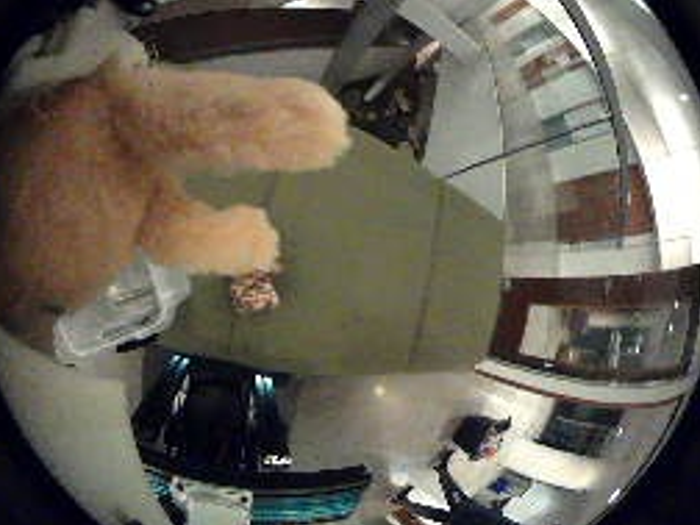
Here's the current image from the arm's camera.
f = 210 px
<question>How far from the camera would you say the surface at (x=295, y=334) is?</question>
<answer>I'd say 0.52 m.</answer>
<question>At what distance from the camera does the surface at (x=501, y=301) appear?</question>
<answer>I'd say 1.75 m.</answer>
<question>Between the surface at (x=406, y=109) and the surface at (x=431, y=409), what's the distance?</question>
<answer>Around 5.51 m, point to point.</answer>
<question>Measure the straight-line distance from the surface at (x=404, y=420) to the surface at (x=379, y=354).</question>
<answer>It comes to 1.15 m.</answer>
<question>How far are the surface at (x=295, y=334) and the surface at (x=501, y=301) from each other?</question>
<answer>They're about 2.03 m apart.</answer>
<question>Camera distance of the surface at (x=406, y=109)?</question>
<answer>Depth: 4.06 m.</answer>
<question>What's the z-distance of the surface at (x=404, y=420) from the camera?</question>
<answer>It's about 1.30 m away.</answer>
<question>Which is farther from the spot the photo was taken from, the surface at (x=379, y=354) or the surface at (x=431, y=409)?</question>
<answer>Farther: the surface at (x=431, y=409)</answer>
